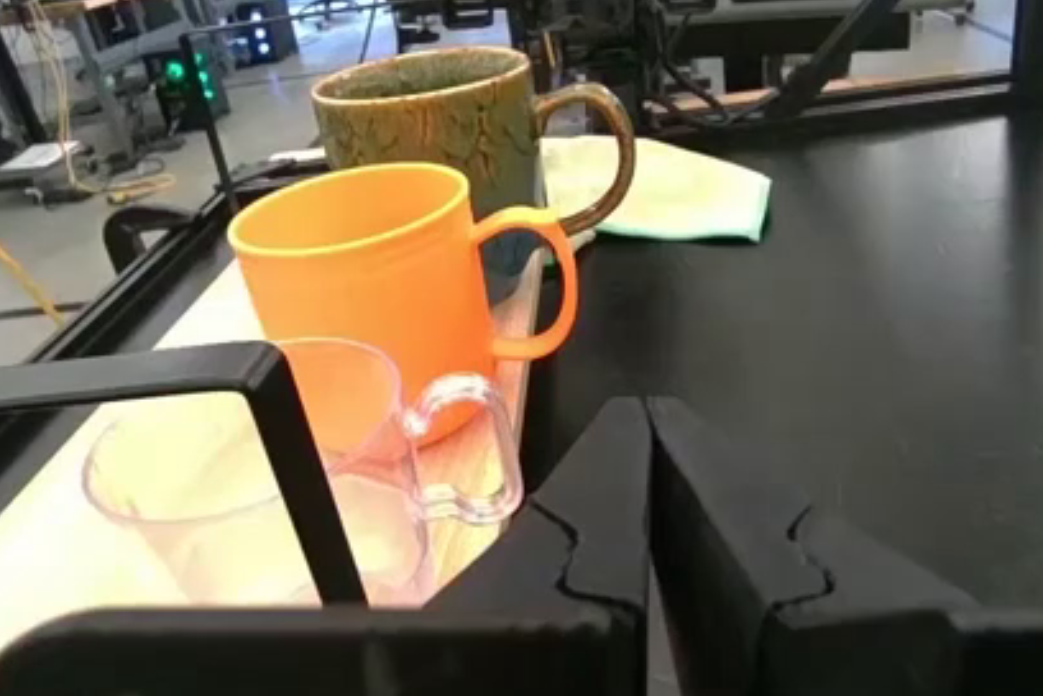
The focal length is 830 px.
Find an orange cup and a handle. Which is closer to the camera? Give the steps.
Orange cup: pixel (402, 290), depth ≈ 27.0 cm
Handle: pixel (509, 349), depth ≈ 31.5 cm
Depths: 27.0 < 31.5
Closer: orange cup
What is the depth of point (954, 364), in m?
0.384
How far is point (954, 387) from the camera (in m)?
0.368
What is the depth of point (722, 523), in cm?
7.1
